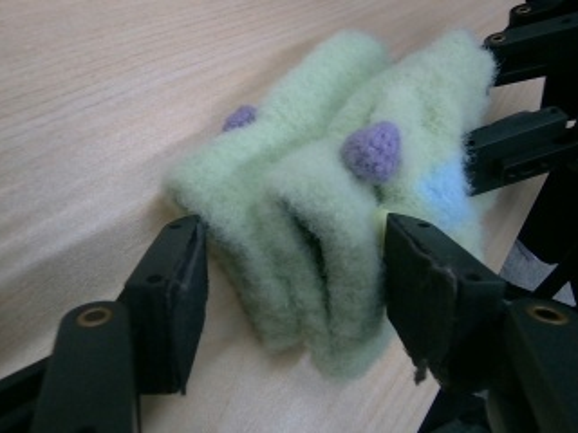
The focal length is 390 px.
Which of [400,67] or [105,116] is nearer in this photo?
[105,116]

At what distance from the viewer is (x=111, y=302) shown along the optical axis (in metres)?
0.068

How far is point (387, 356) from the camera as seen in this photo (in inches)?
5.27

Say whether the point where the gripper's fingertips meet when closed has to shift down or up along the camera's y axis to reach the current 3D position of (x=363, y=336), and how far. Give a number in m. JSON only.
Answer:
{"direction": "down", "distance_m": 0.021}

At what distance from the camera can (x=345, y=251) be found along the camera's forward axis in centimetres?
8.9

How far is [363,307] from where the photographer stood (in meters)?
0.092

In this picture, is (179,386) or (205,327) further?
(205,327)

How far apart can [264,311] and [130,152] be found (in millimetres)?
59

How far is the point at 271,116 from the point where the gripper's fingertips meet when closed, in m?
0.040

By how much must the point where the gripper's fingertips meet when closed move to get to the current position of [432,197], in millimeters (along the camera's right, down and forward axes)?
(38, -13, 1)

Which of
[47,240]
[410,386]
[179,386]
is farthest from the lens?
[410,386]

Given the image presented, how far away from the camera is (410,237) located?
8.4cm

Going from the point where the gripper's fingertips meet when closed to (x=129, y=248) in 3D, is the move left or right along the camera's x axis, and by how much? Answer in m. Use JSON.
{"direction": "left", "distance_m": 0.045}

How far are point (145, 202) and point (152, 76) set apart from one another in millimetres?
44

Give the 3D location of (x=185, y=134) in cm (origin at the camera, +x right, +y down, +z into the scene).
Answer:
(-3.3, -2.6, 12.2)

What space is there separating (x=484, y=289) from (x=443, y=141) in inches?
2.53

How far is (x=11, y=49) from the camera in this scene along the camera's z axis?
10.2 cm

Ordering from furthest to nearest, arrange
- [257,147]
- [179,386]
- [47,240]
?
1. [257,147]
2. [47,240]
3. [179,386]

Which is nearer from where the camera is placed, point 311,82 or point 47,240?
point 47,240

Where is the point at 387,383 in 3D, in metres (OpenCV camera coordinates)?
(0.032, 0.055, 0.130)

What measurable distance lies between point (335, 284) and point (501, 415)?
39mm

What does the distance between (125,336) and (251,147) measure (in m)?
0.068

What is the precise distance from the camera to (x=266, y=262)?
0.107 meters

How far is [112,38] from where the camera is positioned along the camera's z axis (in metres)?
0.120

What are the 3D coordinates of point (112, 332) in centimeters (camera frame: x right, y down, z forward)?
(-2.8, 1.9, 6.1)

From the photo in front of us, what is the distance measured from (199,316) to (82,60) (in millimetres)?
84

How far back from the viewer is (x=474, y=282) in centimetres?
6.7
